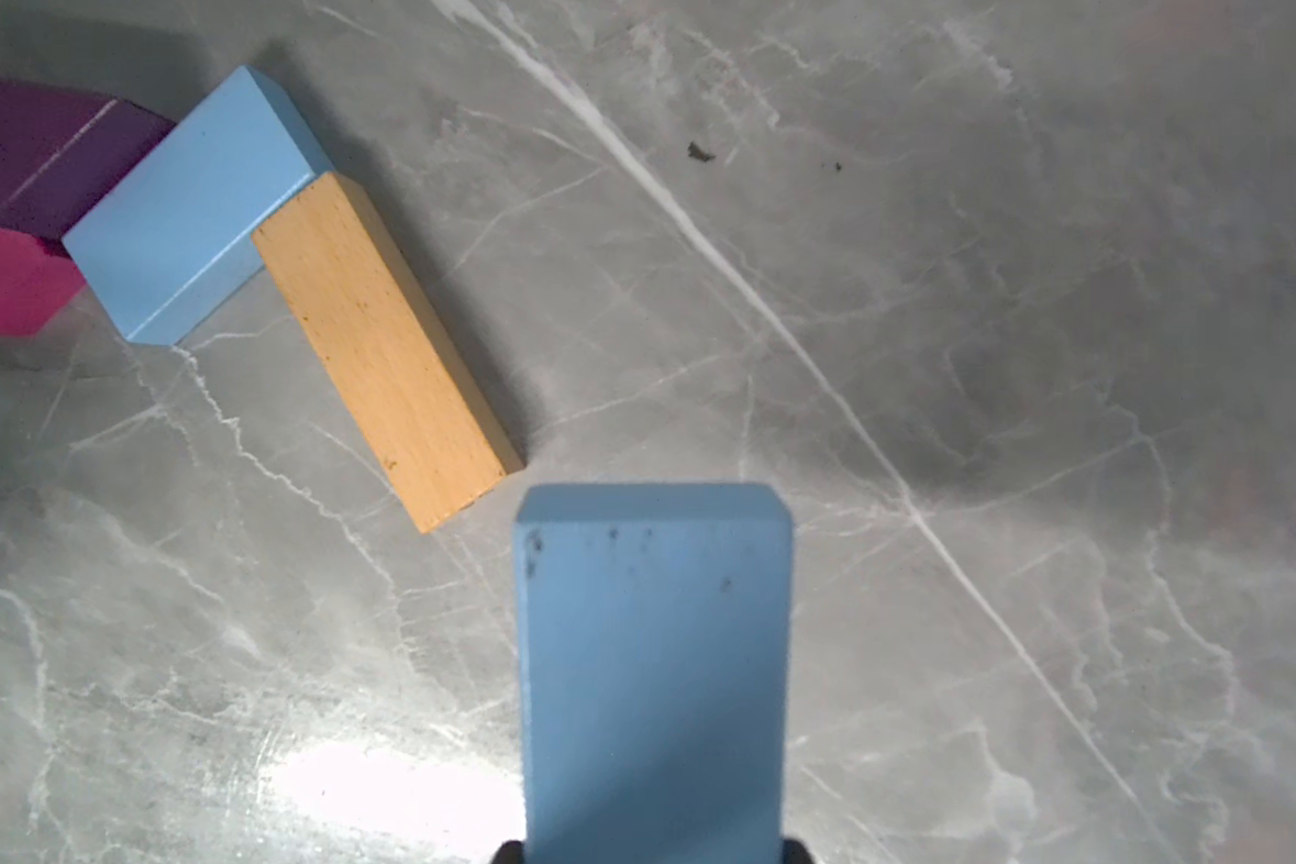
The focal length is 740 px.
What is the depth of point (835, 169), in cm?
16.3
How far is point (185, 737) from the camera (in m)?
0.198
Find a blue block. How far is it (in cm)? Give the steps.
Position in the image: (652, 572)
Edge pixels: (524, 766), (782, 766)
Span in pixels = 782 - 524 = 258 px
Actual span ≈ 2.8 cm
Depth = focal length * actual span / span in pixels = 740 * 2.8 / 258 = 8.0 cm
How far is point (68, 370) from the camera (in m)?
0.196
